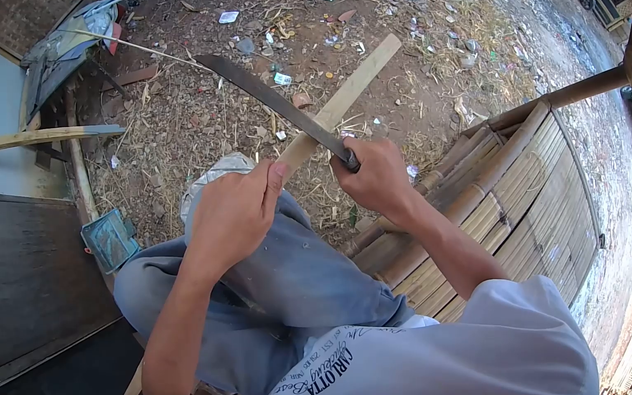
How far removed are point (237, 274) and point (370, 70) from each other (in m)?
0.282

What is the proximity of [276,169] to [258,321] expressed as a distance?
0.786ft

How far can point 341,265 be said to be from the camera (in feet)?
1.100

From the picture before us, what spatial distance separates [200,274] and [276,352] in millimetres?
217

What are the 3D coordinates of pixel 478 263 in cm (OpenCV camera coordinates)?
(21.5, 8.6, 27.8)

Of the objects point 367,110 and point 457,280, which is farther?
point 367,110

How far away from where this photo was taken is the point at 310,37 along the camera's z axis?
4.123ft

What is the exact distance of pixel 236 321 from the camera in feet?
1.050

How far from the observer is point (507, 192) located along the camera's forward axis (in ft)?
1.886

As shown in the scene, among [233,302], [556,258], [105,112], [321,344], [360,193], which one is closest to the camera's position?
[360,193]

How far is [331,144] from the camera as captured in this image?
0.260 m

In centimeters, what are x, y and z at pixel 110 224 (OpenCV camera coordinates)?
(-112.9, 13.7, 104.8)

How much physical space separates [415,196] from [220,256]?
231 mm

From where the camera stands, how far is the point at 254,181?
8.91 inches

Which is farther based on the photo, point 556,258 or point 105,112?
point 105,112

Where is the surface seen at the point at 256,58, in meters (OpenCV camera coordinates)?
(-0.330, -0.773, 1.227)

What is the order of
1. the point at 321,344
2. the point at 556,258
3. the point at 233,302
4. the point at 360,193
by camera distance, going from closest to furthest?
the point at 360,193 < the point at 321,344 < the point at 233,302 < the point at 556,258

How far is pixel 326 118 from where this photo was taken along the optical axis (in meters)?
0.264

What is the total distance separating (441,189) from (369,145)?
0.838 meters

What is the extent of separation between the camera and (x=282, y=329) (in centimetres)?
35.8

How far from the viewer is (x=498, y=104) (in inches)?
50.68

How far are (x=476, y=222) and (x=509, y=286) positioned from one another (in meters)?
0.376
